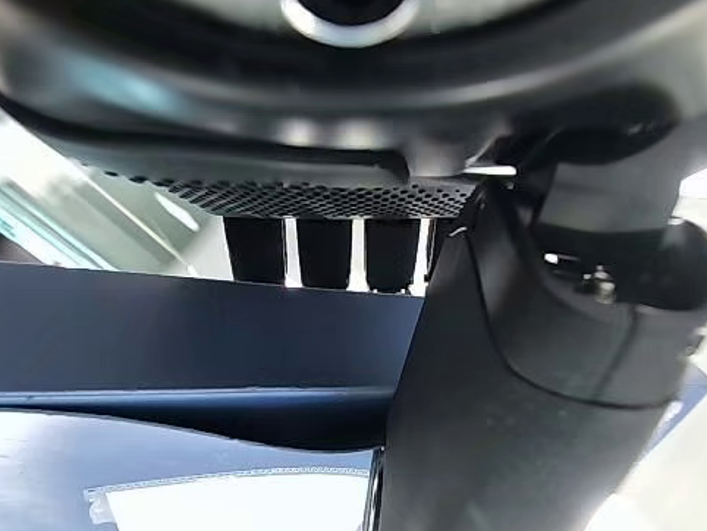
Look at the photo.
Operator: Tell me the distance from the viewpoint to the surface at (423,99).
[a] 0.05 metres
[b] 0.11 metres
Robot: [a]
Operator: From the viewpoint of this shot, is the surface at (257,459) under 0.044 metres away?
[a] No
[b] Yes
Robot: [a]
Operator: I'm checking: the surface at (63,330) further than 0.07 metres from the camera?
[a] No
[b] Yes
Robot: [b]
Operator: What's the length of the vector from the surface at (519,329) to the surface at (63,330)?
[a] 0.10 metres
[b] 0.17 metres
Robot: [a]
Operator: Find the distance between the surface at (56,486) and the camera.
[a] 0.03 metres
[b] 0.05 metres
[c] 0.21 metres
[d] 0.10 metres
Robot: [d]
